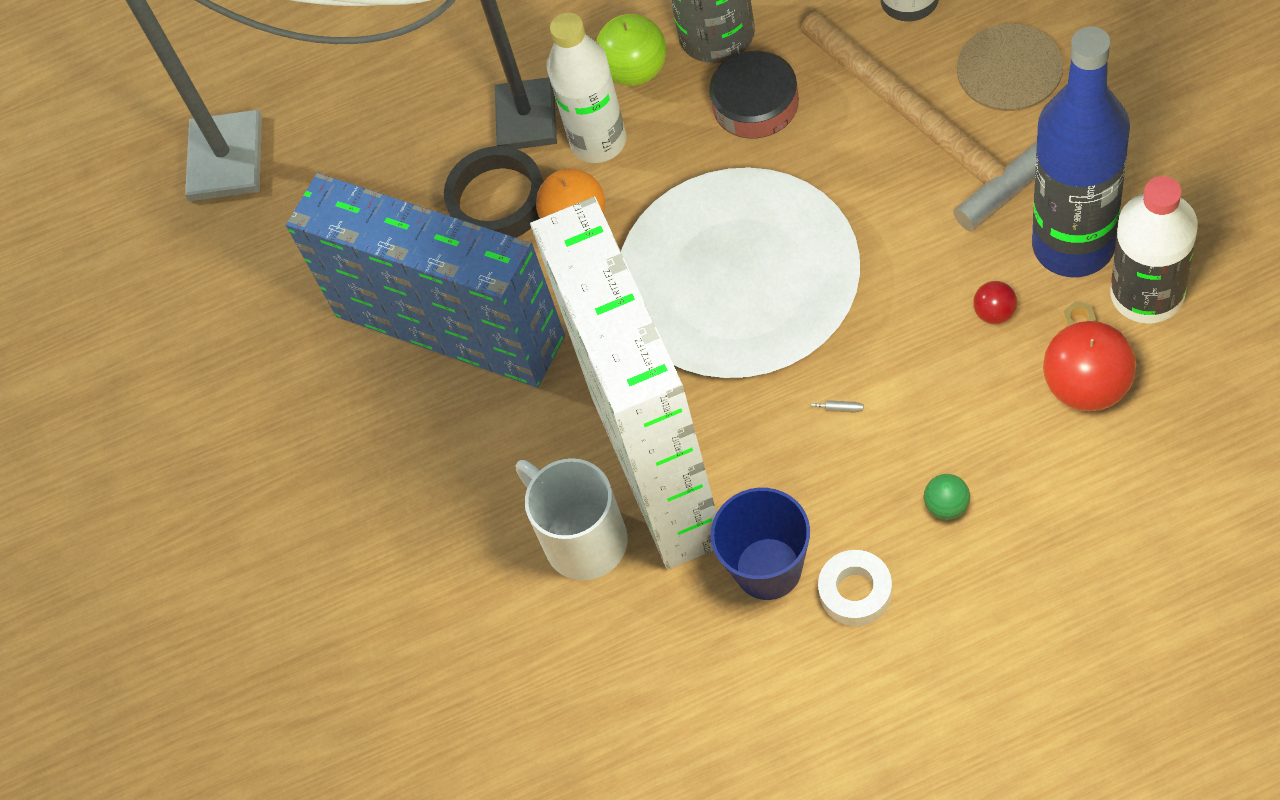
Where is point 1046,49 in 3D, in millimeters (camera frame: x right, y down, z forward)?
(394, -340, 1974)

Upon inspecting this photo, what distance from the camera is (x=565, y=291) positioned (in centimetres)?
157.1

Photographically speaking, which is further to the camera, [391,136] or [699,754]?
[391,136]

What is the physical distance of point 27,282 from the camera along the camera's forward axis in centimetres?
202.5

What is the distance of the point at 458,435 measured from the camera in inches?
73.82

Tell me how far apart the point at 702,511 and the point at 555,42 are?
18.18 inches

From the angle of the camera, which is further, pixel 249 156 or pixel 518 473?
pixel 249 156

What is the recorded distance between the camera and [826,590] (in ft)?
5.685

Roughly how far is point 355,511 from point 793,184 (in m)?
0.512

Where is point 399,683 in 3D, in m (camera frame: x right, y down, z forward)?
(-0.209, 0.247, 1.770)

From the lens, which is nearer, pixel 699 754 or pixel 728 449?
pixel 699 754

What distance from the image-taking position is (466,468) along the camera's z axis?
185.8 cm

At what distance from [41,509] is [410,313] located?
0.396m

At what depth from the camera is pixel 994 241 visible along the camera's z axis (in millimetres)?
1888

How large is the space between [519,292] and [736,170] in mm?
289

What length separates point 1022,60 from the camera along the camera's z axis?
1972 mm

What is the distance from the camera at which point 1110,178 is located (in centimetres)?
172.7
